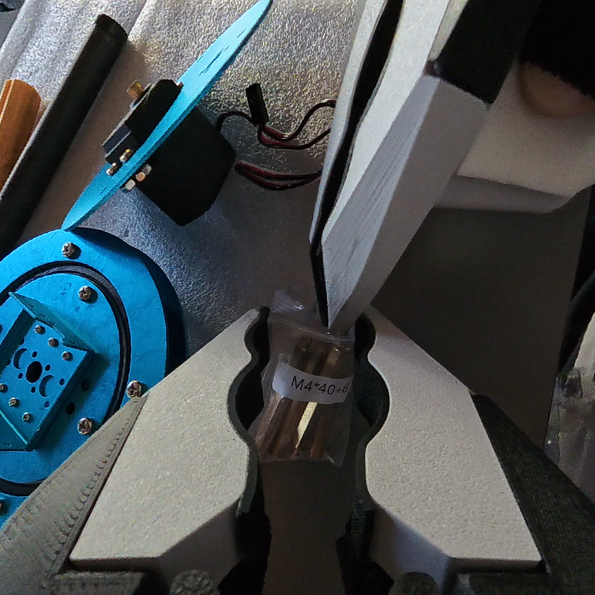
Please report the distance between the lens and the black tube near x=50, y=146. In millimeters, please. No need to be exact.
247 mm
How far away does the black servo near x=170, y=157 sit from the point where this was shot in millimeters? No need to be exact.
170 mm
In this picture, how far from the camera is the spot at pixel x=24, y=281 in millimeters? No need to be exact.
192 mm
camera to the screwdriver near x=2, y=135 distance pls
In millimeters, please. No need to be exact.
260 mm
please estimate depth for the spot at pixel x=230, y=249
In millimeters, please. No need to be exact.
194 mm
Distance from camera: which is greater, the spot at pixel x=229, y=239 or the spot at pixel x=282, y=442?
the spot at pixel x=229, y=239
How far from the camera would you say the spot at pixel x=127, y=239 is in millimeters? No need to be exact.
220 mm
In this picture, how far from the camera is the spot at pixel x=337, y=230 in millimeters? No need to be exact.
108 mm
